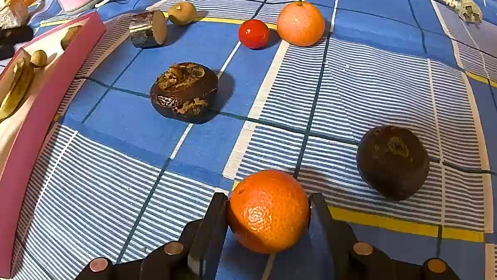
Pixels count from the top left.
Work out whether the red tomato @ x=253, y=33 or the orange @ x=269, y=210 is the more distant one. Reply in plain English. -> The red tomato is more distant.
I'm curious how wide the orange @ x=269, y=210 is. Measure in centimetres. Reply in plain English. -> About 3.6 centimetres.
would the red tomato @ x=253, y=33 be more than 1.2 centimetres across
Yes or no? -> Yes.
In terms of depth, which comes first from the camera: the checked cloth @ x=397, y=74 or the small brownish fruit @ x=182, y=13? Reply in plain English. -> The checked cloth, by the look of it.
